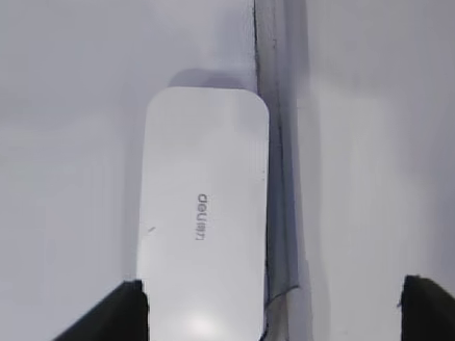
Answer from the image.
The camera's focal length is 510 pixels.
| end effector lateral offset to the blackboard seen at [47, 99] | Left by 0.12 m |
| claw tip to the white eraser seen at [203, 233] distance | 0.13 m |
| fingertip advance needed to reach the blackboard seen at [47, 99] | 0.19 m |
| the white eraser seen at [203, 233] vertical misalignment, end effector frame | Down by 0.04 m |
